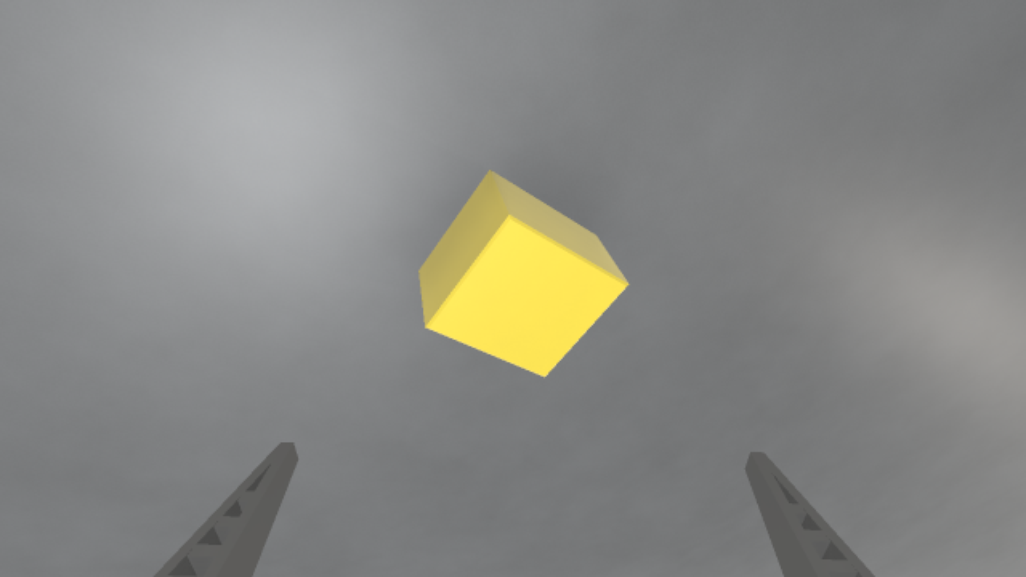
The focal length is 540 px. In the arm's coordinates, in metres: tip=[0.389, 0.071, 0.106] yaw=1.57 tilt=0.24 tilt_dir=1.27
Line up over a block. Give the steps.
Block: pixel (517, 278)
Spot straight below the gripper: (476, 287)
Error right in the picture ≈ 0.014 m
Error up in the picture ≈ 0.002 m
Picture right, in the arm's axes = (cos(yaw), sin(yaw)) = (cos(1.57), sin(1.57)) = (0.001, 1.000)
Picture up, in the arm's axes = (-sin(yaw), cos(yaw)) = (-1.000, 0.001)
Move = error right × picture right + error up × picture up = 0.014 × (0.001, 1.000) + 0.002 × (-1.000, 0.001) = (-0.002, 0.014) m
Goal = tip + move = (0.389, 0.071) + (-0.002, 0.014) = (0.387, 0.085) m
Length of the move = √((-0.002)² + 0.014²) = 0.014 m
Lined up to begin with (within 0.02 m)? 0.014 < 0.02, so yes
